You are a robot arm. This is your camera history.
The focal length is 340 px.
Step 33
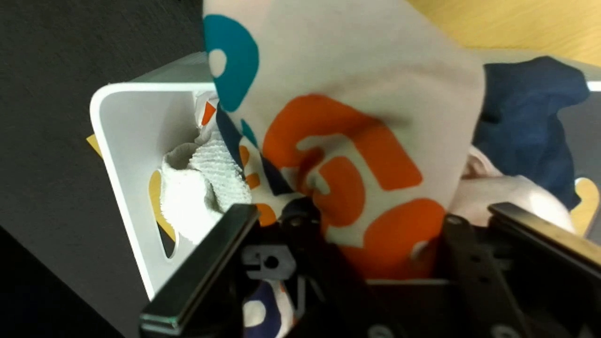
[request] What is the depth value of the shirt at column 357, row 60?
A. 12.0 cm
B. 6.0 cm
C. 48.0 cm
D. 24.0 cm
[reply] A
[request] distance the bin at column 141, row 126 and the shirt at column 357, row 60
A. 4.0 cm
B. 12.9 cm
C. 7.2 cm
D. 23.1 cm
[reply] D
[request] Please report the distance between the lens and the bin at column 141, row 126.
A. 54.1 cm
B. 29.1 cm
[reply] B
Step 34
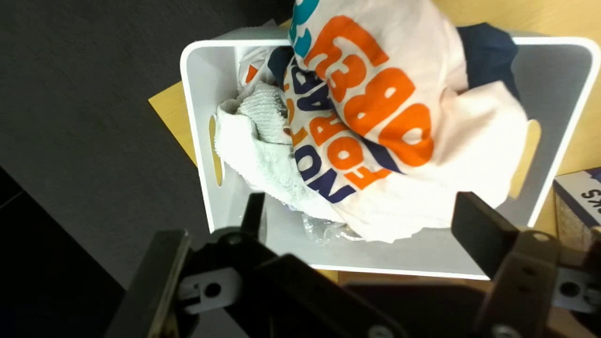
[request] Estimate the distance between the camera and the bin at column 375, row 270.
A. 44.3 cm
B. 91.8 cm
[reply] A
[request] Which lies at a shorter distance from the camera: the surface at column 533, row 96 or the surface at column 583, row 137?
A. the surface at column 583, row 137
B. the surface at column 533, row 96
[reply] B
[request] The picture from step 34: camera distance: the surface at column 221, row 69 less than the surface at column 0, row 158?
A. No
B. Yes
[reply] B
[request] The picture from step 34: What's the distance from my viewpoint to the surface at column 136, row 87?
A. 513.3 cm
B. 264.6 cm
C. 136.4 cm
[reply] C
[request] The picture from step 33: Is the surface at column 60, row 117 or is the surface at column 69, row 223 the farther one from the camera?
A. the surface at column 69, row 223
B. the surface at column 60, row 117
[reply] A
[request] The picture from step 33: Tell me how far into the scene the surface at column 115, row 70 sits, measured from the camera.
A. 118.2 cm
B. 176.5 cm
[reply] A
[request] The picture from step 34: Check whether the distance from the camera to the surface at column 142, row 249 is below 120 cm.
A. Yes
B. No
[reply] B
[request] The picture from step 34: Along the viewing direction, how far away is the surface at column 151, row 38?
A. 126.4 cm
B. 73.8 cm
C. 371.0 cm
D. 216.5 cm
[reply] A
